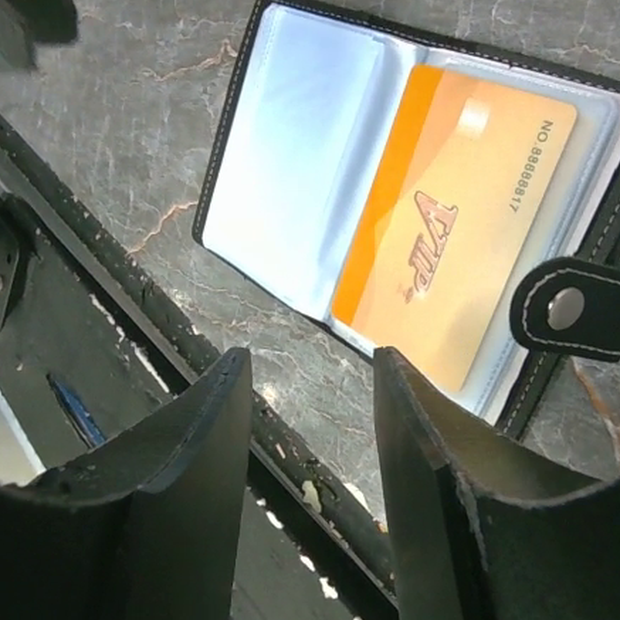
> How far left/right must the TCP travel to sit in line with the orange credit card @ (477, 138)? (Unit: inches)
Just about 1.8 in to the right.
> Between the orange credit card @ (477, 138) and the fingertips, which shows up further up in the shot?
In the shot, the orange credit card @ (477, 138) appears further up.
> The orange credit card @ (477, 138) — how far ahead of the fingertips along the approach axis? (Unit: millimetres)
Approx. 60 mm.
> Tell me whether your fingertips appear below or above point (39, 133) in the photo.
In the photo, the fingertips are below point (39, 133).
